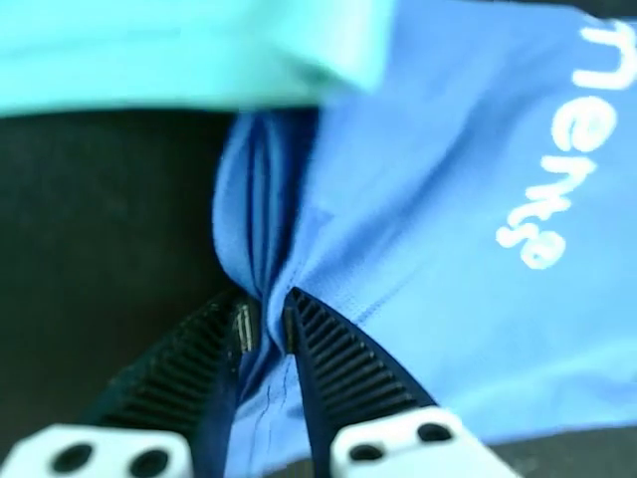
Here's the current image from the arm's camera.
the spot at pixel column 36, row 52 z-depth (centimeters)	10
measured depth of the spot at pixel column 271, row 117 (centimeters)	11
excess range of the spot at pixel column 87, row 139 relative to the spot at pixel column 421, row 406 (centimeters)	3
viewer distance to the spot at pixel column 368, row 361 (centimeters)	10
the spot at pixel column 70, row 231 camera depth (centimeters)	13
